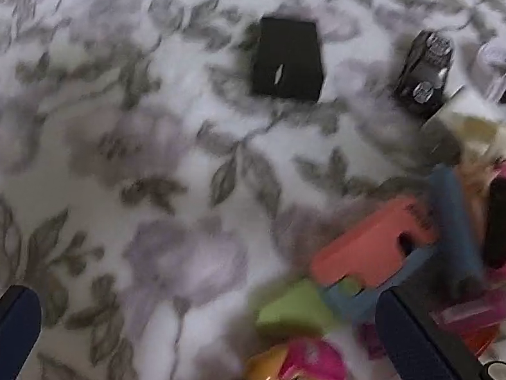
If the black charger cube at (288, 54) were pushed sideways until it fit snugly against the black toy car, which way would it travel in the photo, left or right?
right

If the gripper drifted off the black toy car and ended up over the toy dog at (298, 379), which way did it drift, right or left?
left

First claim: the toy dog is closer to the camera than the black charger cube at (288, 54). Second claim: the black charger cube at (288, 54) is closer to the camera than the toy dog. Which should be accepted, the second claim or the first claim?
the first claim

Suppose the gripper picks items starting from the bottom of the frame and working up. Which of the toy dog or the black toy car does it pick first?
the toy dog

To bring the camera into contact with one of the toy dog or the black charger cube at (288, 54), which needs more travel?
the black charger cube

